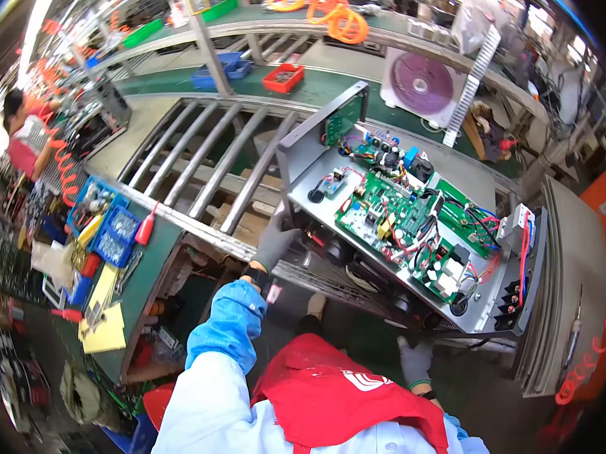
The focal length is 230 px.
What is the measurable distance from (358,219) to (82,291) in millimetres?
1071

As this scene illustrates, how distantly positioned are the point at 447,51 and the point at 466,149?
0.488 meters

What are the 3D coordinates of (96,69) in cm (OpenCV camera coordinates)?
(-172.4, -134.5, 100.2)

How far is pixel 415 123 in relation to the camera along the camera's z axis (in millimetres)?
861

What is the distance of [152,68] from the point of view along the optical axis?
138.3 cm

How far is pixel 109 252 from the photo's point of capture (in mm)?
646

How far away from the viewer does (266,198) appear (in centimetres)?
102.1

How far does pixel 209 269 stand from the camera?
1145 mm

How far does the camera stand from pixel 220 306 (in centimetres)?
36.1

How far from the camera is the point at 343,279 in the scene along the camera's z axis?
63.3cm

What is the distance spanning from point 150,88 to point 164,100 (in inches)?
19.11

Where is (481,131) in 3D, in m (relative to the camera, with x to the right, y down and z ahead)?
(0.735, -0.376, 0.677)

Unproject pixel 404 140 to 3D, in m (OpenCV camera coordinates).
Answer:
(0.391, -0.327, 0.784)

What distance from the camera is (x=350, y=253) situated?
1.456 ft

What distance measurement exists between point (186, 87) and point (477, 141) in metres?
1.594

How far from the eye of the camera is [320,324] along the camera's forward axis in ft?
3.929

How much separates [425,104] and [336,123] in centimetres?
68.5
